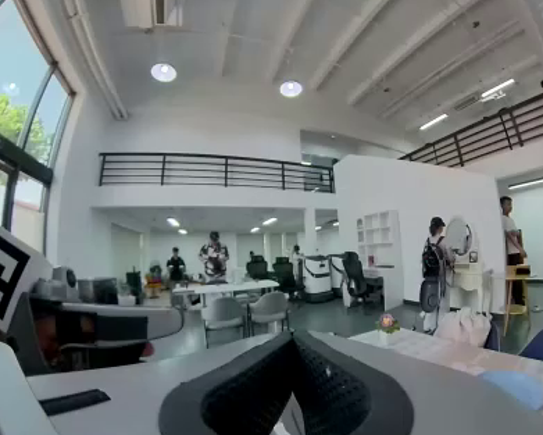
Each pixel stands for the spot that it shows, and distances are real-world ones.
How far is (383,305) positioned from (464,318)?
338.2 cm

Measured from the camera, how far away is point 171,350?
238.8 cm

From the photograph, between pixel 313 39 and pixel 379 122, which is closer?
pixel 313 39

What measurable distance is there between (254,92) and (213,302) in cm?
590.1

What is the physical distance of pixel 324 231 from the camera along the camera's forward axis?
8.755 m

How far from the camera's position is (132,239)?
6645mm

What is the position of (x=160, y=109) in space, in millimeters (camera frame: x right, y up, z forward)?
(-2982, 2885, 4994)

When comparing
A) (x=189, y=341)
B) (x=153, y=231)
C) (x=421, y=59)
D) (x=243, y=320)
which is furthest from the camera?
(x=153, y=231)

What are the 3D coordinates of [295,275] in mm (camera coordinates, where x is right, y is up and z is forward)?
(554, -1391, 4830)

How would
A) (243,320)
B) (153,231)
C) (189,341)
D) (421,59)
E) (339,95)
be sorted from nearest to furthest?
(243,320) < (189,341) < (421,59) < (339,95) < (153,231)

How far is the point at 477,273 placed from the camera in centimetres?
190.5

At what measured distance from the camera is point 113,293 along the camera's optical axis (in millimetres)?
3275

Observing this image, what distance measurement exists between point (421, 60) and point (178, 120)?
266.53 inches

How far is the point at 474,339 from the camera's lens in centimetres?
61.0

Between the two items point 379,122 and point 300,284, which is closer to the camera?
point 300,284

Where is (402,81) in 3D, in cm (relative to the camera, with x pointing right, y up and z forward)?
(386.6, 423.4, 507.3)

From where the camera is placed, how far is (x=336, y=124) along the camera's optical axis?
6.383 m

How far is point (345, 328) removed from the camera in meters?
2.737

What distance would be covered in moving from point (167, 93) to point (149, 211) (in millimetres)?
3234

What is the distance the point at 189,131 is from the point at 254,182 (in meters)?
2.176

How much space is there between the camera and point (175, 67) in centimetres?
474.7

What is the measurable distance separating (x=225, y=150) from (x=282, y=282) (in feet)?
11.672

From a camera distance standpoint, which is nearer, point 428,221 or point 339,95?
point 428,221
